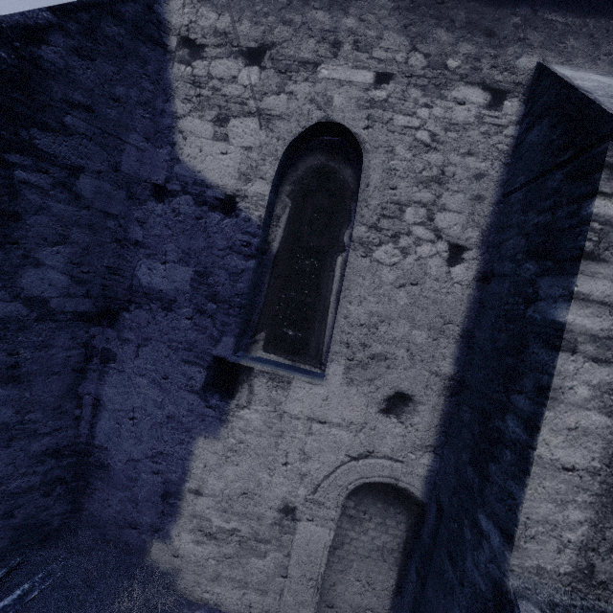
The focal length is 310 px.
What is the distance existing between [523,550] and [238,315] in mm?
2839

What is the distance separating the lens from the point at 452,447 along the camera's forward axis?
9.55 feet

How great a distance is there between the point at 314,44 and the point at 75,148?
8.36ft

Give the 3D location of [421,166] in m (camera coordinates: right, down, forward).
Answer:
(1.14, -1.38, 3.02)

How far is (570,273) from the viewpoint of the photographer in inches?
74.4

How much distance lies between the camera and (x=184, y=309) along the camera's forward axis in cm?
333

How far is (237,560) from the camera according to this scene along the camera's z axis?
133 inches

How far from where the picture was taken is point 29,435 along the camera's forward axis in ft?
10.4

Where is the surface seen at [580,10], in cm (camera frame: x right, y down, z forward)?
(253, -273, 282)

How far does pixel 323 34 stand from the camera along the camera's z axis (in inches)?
120

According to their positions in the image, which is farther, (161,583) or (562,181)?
(161,583)

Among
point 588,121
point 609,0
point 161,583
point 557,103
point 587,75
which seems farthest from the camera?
point 161,583

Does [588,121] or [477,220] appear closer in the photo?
[588,121]

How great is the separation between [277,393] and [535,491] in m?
2.22

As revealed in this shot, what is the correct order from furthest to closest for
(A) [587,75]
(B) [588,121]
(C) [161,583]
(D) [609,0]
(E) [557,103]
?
(C) [161,583] → (D) [609,0] → (A) [587,75] → (E) [557,103] → (B) [588,121]

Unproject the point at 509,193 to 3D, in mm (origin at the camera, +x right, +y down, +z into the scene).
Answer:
(1877, -1043, 2840)

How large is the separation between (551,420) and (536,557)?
2.76ft

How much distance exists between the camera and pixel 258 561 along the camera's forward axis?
3367mm

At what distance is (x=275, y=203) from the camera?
3.50 m

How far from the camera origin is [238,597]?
3406 mm

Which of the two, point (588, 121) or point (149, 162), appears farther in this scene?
point (149, 162)

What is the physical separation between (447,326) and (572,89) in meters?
2.03

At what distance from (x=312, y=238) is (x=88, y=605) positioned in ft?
14.0
